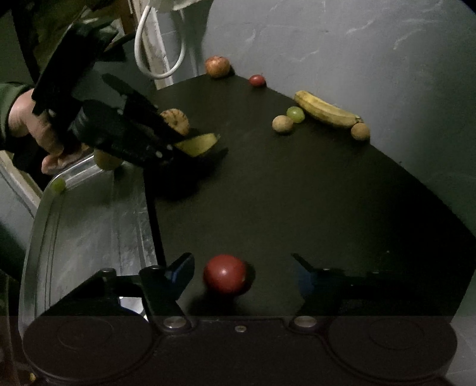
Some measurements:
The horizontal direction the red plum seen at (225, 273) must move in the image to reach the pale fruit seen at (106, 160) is left.
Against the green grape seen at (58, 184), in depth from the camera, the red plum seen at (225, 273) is closer.
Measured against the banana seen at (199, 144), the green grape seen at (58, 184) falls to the left in the image.
